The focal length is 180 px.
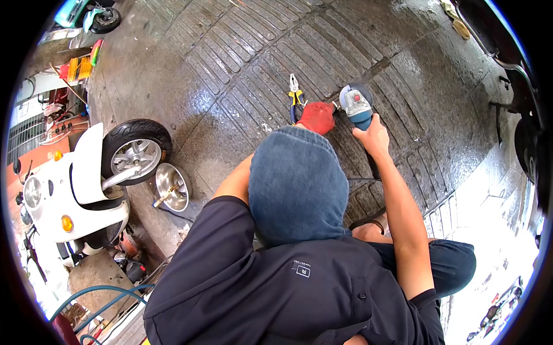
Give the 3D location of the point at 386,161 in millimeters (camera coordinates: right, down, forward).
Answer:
(256, -25, 365)

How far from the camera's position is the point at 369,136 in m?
0.407

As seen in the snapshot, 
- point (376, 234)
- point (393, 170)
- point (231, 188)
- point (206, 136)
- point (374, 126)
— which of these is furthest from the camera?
point (206, 136)

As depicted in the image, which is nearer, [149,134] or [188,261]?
[188,261]

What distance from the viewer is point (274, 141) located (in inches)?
8.38

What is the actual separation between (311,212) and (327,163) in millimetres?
61

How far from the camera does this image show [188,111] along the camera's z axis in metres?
0.681

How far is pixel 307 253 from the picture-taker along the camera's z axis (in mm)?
238

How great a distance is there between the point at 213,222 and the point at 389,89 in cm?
62.1

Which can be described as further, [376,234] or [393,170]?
[376,234]

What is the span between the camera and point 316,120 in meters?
0.423

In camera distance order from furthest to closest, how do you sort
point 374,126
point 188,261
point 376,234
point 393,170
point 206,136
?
point 206,136 → point 376,234 → point 374,126 → point 393,170 → point 188,261

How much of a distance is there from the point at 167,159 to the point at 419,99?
43.52 inches

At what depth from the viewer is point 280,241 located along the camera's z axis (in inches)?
10.69

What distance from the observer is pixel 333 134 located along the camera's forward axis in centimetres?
56.5

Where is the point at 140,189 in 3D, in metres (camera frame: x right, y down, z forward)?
(-0.937, 0.117, 0.929)

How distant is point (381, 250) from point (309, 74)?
570 mm

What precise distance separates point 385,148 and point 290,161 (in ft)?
1.078

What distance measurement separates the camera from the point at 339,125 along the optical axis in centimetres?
55.3

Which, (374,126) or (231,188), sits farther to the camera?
(374,126)

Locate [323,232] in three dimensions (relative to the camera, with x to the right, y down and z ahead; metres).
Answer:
(0.073, 0.100, 0.271)

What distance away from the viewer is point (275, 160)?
0.199 m

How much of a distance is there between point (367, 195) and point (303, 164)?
51.5cm
